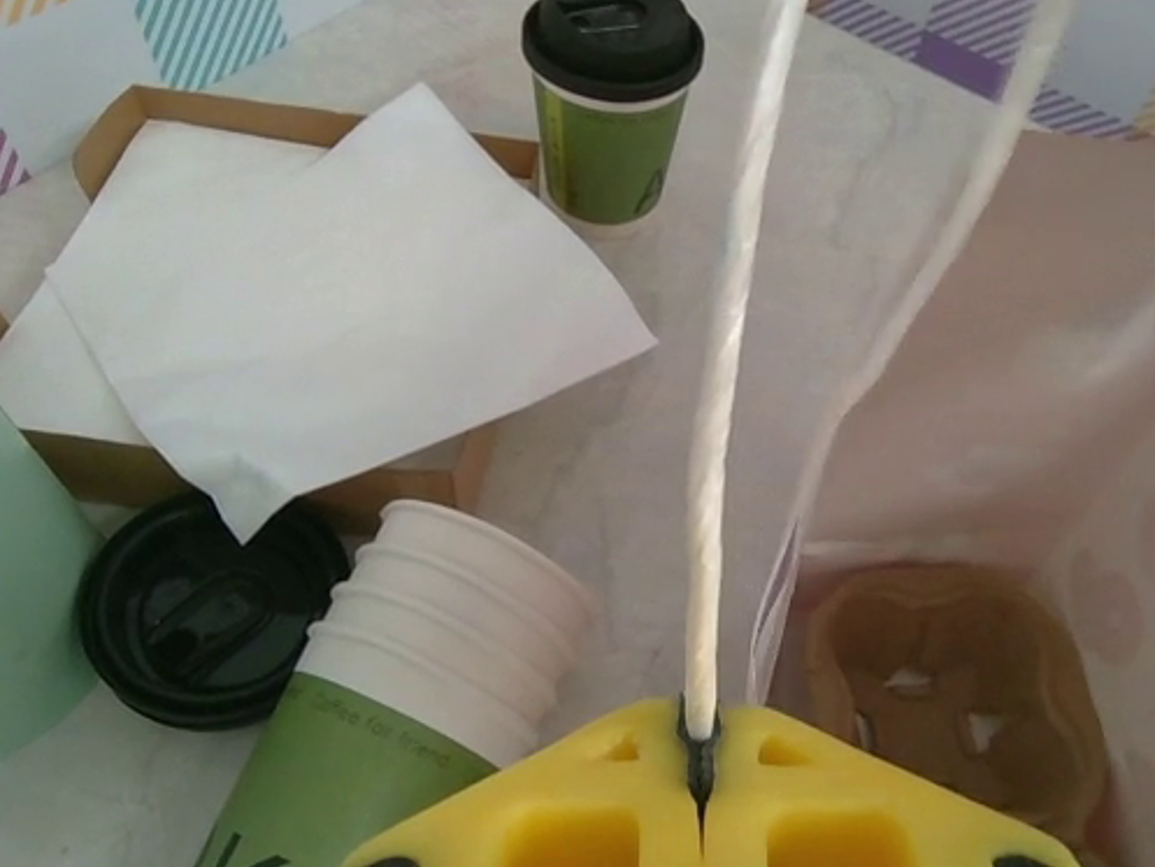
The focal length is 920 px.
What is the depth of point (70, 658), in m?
0.33
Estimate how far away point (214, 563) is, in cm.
35.2
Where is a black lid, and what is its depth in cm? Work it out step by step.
Location: (610, 38)
Edges: (524, 37), (702, 37)
Size in the image = 702 − 524 = 178 px
Physical size ≈ 8.6 cm
Distance from the camera = focal length × physical size / size in the image = 920 × 8.6 / 178 = 44.4 cm
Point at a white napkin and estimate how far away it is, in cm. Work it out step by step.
Location: (296, 331)
Edges: (106, 375), (514, 183)
Size in the image = √((514 − 106)² + (375 − 183)²) = 451 px
Physical size ≈ 19.7 cm
Distance from the camera = focal length × physical size / size in the image = 920 × 19.7 / 451 = 40.2 cm
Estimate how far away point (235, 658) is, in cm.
33.9
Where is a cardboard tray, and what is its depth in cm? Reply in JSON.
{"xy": [98, 470], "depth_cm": 35.4}
